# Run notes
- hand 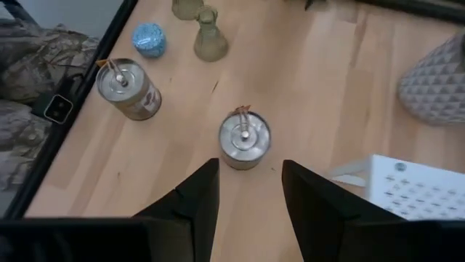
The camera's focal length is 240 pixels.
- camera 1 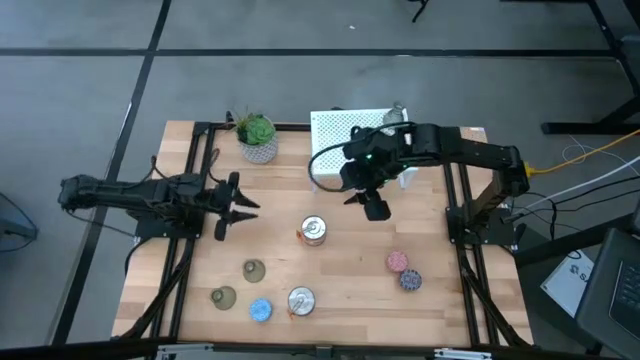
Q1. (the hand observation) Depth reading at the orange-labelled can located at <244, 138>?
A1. around 13.0 inches

